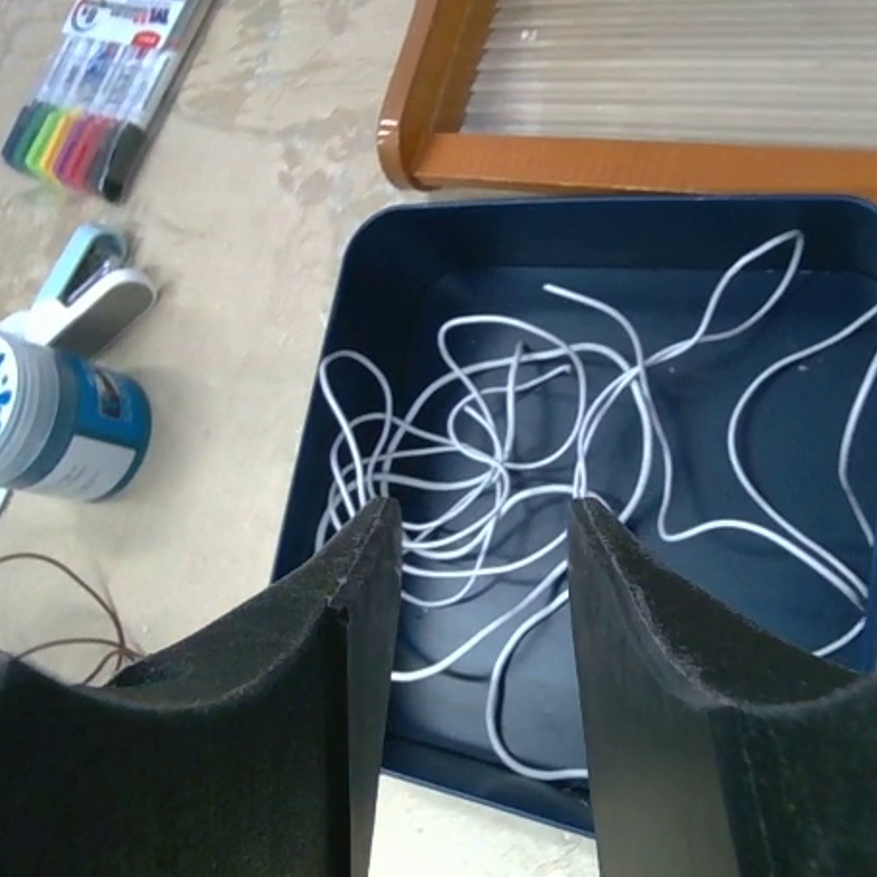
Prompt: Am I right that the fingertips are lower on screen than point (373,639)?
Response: no

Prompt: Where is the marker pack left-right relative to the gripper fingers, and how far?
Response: left: 195 mm

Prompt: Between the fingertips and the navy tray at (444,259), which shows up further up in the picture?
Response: the navy tray at (444,259)

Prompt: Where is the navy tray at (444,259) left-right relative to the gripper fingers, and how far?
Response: left: 17 mm

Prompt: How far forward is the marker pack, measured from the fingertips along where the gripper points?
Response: ~371 mm

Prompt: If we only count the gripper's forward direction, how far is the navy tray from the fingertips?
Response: ~174 mm

